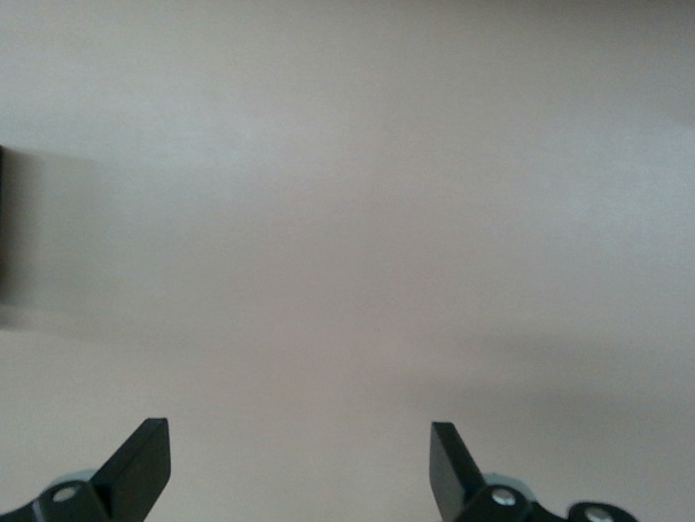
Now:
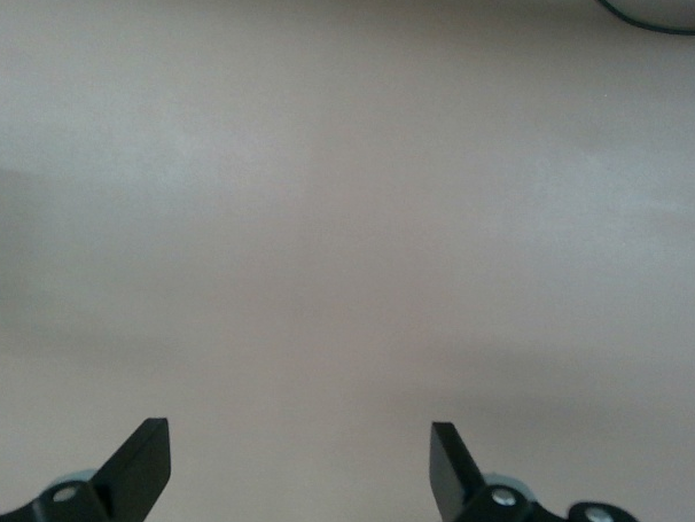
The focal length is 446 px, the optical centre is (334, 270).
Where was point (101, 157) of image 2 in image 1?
[164, 142]
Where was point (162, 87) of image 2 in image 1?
[225, 68]
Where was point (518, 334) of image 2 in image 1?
[600, 324]
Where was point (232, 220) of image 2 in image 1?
[297, 205]
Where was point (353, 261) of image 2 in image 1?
[423, 246]
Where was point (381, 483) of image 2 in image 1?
hidden
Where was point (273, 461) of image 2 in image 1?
[338, 451]
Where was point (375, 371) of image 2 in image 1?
[445, 361]
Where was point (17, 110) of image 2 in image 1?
[82, 97]
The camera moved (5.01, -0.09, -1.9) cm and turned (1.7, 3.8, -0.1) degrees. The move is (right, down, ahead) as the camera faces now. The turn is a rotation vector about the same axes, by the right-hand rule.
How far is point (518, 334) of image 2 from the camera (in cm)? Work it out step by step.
Same point in image 1: (600, 324)
Lens distortion: small
Corrected for the turn = (600, 324) rotated by (-1.7, -3.8, 0.1) degrees = (562, 336)
Disparity in x = 562 − 518 = 44 px
Pixels from centre = 562 − 334 = 228 px
Depth = (focal length × move right − pixels from centre × move ahead) / disparity = (446 × 5.01 − 228 × (-1.9)) / 44 = (2234.46 − (-433.2)) / 44 = 2667.66 / 44 = 60.6 cm
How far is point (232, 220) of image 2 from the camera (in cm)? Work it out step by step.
Same point in image 1: (297, 205)
Lens distortion: small
Corrected for the turn = (297, 205) rotated by (-1.7, -3.8, 0.1) degrees = (267, 218)
Disparity in x = 267 − 232 = 35 px
Pixels from centre = 267 − 334 = -67 px
Depth = (focal length × move right − pixels from centre × move ahead) / disparity = (446 × 5.01 − (-67) × (-1.9)) / 35 = (2234.46 − 127.3) / 35 = 2107.16 / 35 = 60.2 cm
